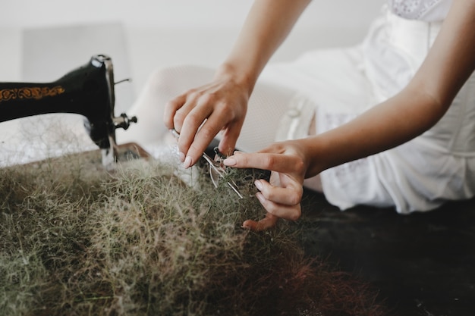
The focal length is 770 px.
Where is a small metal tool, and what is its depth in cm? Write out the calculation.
Pixel: (216, 169)
Edges: (174, 129), (243, 197)
Size in the image = √((243 - 174)² + (197 - 129)²) = 97 px
Real size ≈ 12.5 cm
Depth = focal length × real size / size in the image = 770 × 12.5 / 97 = 99.2 cm
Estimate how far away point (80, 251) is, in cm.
90.6
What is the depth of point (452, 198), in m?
1.416
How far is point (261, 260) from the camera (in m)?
0.896
